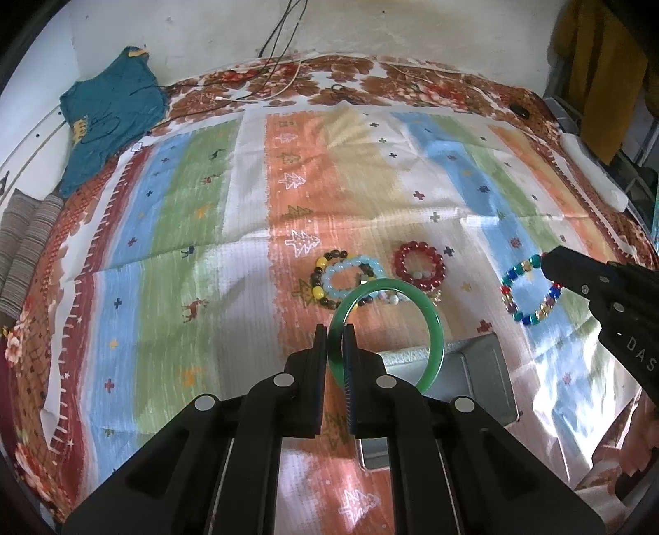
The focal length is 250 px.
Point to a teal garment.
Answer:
(107, 115)

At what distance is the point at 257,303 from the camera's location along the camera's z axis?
26.2 cm

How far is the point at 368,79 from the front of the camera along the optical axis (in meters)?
0.620

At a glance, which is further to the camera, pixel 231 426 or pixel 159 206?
pixel 159 206

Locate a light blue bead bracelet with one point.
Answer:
(350,280)

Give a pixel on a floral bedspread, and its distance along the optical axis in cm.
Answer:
(370, 78), 62.3 cm

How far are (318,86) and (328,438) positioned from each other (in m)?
0.797

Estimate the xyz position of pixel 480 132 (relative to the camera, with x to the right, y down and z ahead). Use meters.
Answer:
(0.407, -0.386, 0.541)

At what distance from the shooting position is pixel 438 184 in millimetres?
382

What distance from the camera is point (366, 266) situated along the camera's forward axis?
295 mm

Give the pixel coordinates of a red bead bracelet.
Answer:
[419,263]

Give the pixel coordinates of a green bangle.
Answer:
[436,329]

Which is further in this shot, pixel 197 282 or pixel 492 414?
pixel 197 282

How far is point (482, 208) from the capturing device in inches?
14.06

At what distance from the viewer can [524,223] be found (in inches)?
13.99

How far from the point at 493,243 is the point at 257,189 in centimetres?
36.8

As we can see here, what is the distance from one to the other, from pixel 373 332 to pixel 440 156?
1.256ft

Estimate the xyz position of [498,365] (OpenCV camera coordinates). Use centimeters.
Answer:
(14.6, 8.3, 17.8)

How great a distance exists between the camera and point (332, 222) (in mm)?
319

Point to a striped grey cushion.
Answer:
[24,251]

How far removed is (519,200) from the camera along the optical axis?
1.286ft

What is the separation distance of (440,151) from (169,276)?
0.527 m
